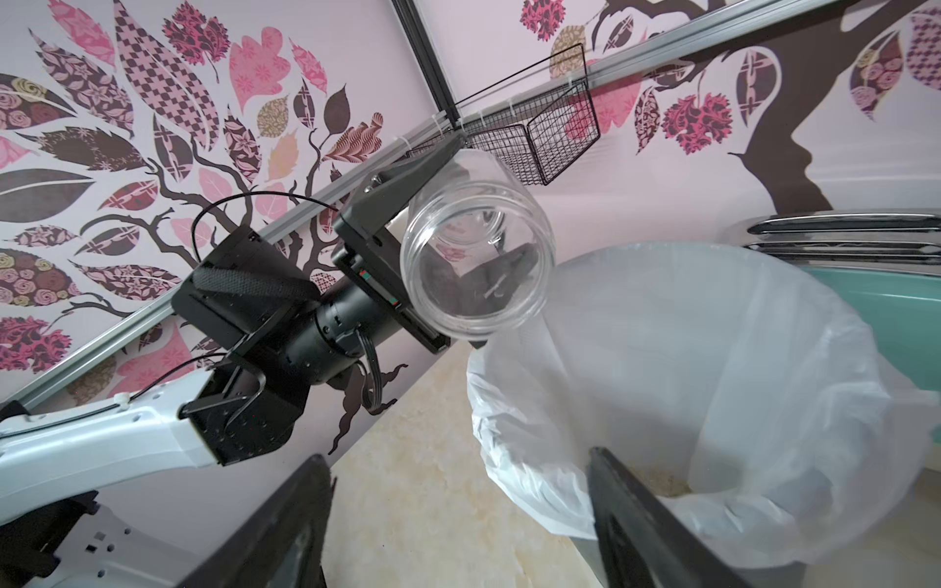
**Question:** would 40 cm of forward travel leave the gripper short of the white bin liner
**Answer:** No.

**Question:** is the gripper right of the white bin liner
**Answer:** No.

